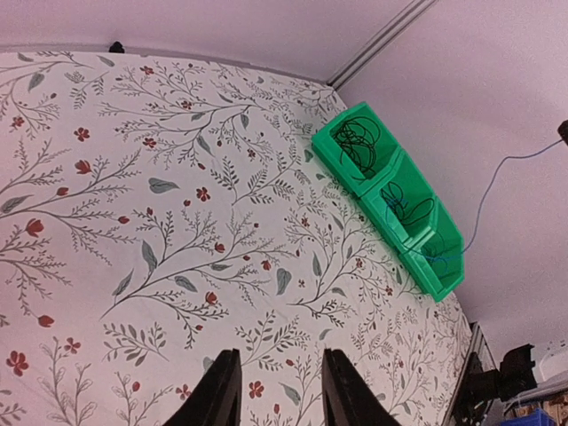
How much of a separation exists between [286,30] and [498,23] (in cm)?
48.1

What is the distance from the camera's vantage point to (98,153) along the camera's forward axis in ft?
0.828

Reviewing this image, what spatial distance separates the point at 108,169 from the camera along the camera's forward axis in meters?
0.252

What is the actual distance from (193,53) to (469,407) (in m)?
0.807

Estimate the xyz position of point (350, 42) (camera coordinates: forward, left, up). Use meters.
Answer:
(0.624, -0.161, 0.390)

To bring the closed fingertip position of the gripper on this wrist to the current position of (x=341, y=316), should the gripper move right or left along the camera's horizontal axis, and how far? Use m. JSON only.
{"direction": "right", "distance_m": 0.073}

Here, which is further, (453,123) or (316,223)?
(453,123)

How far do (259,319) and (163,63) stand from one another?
353mm

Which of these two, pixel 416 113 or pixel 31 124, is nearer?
pixel 31 124

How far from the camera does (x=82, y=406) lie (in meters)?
0.148

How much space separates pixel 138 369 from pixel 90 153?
7.75 inches

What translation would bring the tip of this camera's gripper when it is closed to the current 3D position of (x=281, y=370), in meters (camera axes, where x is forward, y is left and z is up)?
(0.170, 0.000, -0.104)

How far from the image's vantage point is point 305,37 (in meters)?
0.547

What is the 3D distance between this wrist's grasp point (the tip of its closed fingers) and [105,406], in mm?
167

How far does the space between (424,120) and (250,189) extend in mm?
505

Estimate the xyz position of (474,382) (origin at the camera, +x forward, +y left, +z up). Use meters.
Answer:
(0.438, -0.376, -0.339)

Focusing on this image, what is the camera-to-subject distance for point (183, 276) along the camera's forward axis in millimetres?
253

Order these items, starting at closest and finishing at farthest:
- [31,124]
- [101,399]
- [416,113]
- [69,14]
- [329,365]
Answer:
[329,365]
[101,399]
[31,124]
[69,14]
[416,113]

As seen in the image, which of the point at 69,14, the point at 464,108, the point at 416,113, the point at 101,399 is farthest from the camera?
the point at 416,113

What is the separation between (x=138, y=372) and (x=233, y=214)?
0.615 ft

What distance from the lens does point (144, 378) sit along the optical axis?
188 millimetres

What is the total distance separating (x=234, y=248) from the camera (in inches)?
11.95

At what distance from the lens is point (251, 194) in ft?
1.161

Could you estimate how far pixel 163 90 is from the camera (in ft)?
1.130

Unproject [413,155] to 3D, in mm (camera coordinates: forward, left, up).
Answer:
(679, -320, 129)

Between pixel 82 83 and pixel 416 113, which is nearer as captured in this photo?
pixel 82 83

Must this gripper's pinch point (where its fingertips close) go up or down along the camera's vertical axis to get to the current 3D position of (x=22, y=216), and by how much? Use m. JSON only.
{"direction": "up", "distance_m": 0.046}
